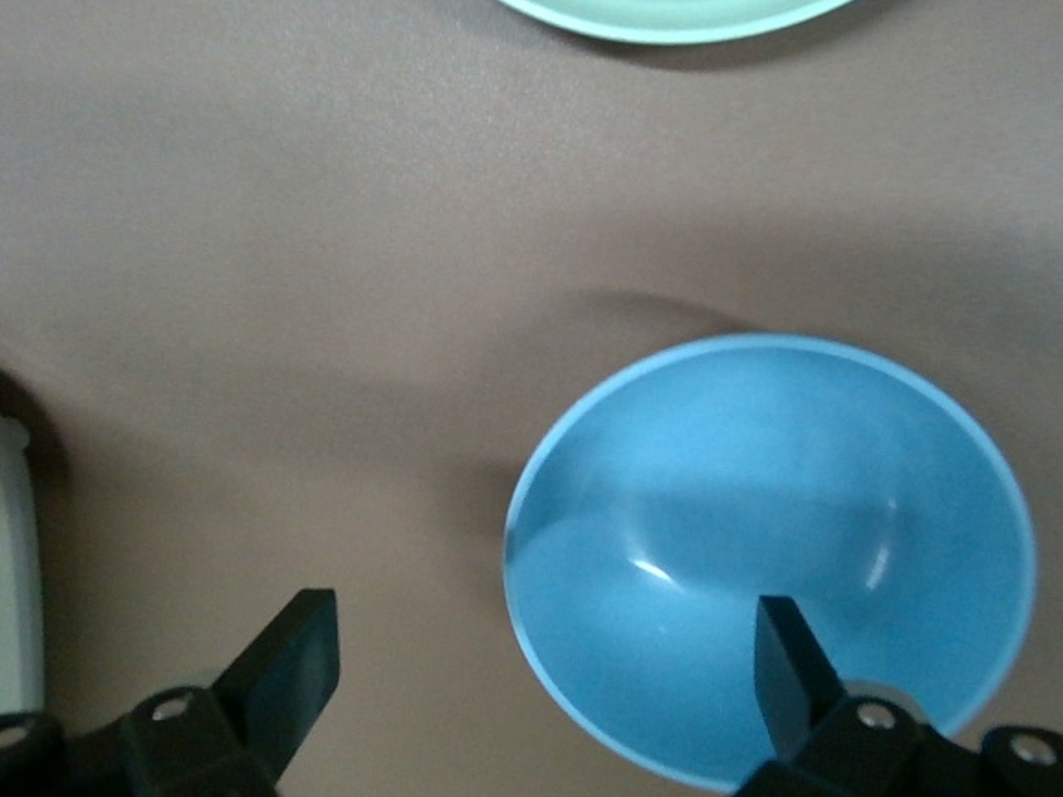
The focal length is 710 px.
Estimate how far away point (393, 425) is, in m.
0.246
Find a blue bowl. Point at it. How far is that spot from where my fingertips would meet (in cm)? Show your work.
Where the fingertips would meet: pixel (547, 633), depth ≈ 16.4 cm
Blue bowl: pixel (730, 471), depth ≈ 22.8 cm
Ahead = object depth − fingertip depth = 22.8 − 16.4 = 6.4 cm
Right of the fingertips ≈ 5.5 cm
Down from the fingertips ≈ -2.8 cm
Total distance = √(ahead² + right² + down²) = √(6.4² + 5.5² + (-2.8)²) = 8.9 cm
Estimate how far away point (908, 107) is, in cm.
20.1
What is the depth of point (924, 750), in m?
0.100
